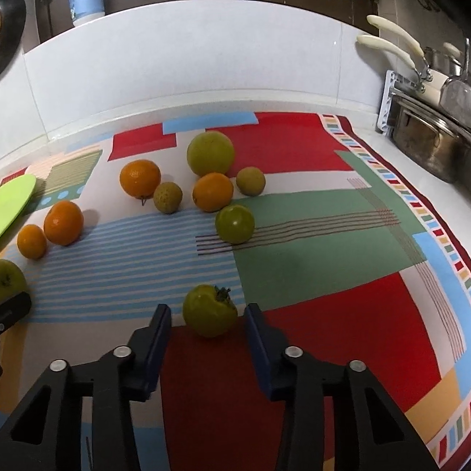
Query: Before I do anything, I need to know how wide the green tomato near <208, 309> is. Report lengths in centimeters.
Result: 2.7 cm
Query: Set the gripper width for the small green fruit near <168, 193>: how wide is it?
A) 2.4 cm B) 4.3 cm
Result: A) 2.4 cm
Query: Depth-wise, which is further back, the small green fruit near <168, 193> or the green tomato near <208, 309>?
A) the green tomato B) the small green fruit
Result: B) the small green fruit
